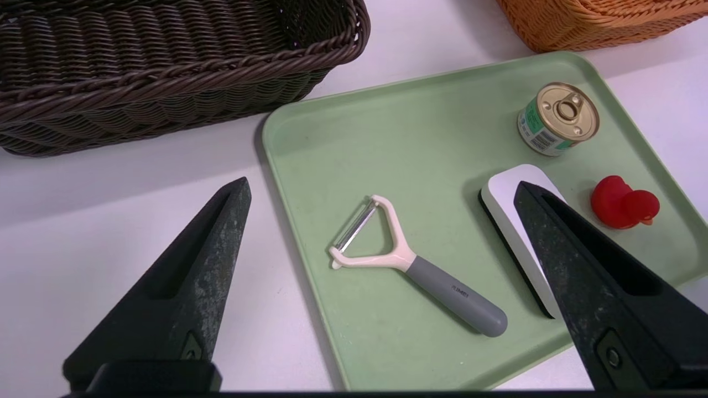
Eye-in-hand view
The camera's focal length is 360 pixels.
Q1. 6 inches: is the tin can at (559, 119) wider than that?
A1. No

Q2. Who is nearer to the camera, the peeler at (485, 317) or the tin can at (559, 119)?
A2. That's the peeler.

